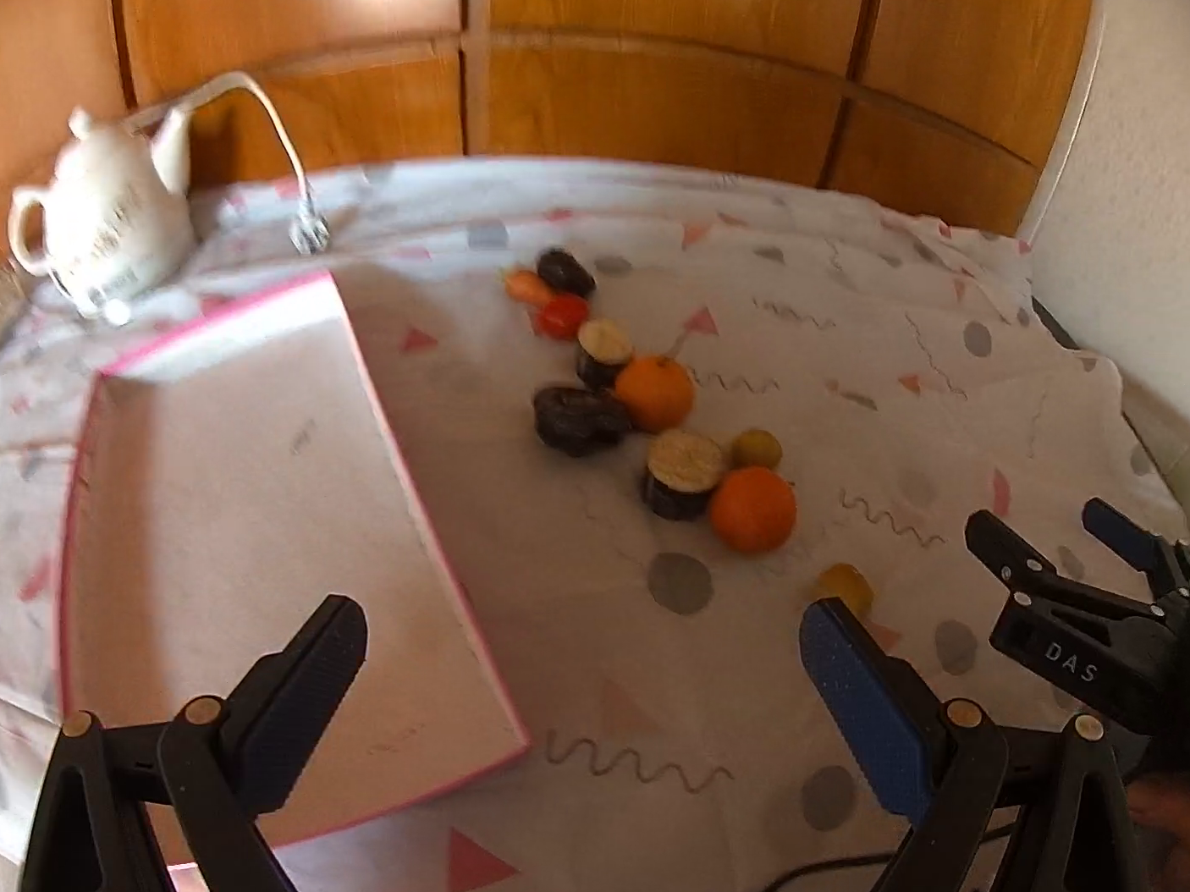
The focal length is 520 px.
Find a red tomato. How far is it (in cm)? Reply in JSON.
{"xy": [565, 313], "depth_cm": 30.3}
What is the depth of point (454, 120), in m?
0.409
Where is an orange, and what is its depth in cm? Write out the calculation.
Position in the image: (753, 508)
Opposite edges: (730, 547), (777, 476)
Size in the image = √((777 − 730)² + (547 − 476)²) = 85 px
Physical size ≈ 3.7 cm
Depth = focal length × physical size / size in the image = 520 × 3.7 / 85 = 22.6 cm
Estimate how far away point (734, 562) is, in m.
0.224
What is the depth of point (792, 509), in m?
0.213
